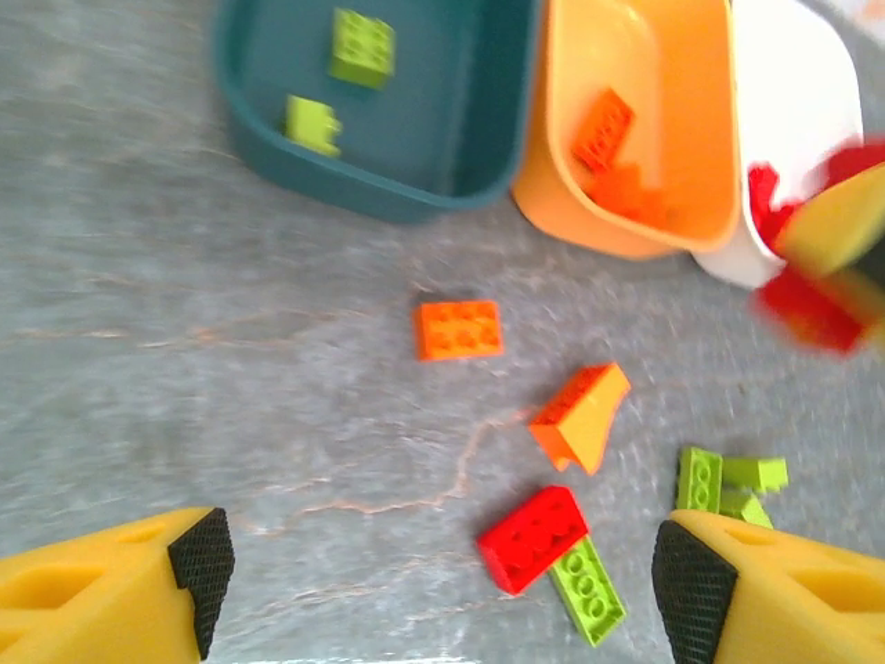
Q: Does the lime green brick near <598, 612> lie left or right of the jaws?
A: Right
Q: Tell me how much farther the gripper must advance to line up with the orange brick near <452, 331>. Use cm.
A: 21 centimetres
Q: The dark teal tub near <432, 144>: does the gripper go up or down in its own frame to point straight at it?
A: Up
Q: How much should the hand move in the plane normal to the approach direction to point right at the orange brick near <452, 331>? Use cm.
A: 1 centimetre right, then 6 centimetres down
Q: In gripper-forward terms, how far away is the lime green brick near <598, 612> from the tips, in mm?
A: 162 millimetres
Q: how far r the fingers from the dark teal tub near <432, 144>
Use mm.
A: 296 millimetres
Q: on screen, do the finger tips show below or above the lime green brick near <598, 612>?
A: Above
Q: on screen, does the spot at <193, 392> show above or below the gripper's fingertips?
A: Above
